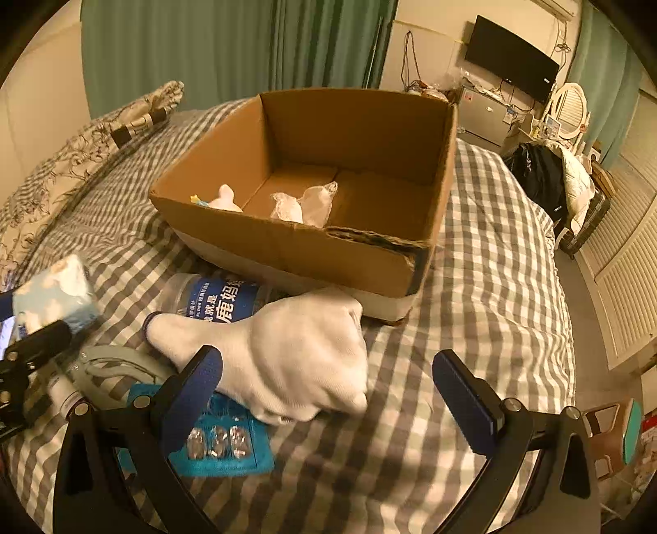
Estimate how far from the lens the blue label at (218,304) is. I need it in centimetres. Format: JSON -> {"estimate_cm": 16.3}
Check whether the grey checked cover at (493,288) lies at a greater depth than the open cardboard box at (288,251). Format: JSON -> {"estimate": true}
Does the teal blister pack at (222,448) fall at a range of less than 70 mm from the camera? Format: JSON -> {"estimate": false}
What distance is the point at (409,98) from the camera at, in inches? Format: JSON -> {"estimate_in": 7.4}
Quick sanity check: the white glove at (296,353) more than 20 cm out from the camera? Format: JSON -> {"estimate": false}
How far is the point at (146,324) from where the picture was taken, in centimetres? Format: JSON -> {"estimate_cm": 11.6}
